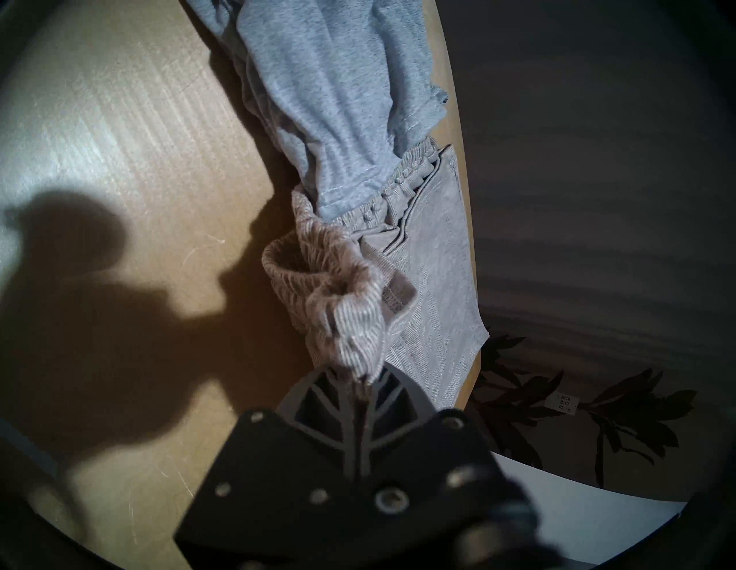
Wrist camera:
farther from lens, the spot at [573, 501] or the spot at [520, 292]	The spot at [520, 292]
the spot at [327, 295] or the spot at [498, 59] in front	The spot at [327, 295]
farther target (the spot at [572, 451], the spot at [161, 43])	The spot at [572, 451]
the spot at [515, 369] z distance from camera	44 inches
measured distance the spot at [520, 292] to the spot at [498, 59]	33 inches
